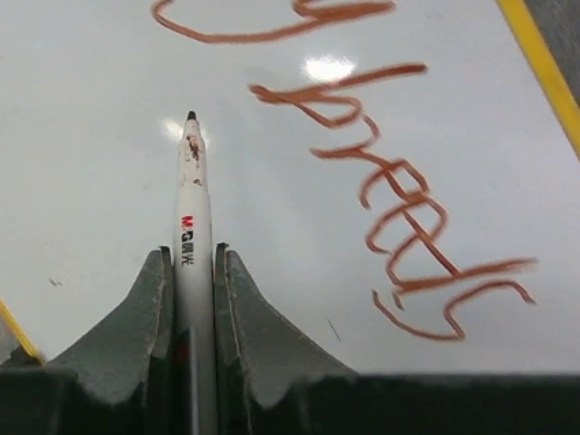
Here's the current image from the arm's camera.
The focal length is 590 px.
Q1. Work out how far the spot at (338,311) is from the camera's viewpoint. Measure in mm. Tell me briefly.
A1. The distance between the lens and the spot at (338,311) is 236 mm.

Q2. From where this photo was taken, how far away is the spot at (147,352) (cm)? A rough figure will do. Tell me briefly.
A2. The distance from the camera to the spot at (147,352) is 8 cm.

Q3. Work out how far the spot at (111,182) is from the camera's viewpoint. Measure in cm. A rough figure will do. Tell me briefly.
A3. In camera coordinates, the spot at (111,182) has a depth of 24 cm.

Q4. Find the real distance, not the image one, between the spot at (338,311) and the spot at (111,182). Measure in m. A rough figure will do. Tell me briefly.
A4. Measured in 3D, the distance from the spot at (338,311) to the spot at (111,182) is 0.11 m.

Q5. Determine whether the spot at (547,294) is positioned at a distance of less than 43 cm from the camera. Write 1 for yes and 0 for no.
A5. 1

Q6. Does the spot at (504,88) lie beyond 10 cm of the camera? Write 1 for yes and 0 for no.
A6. 1

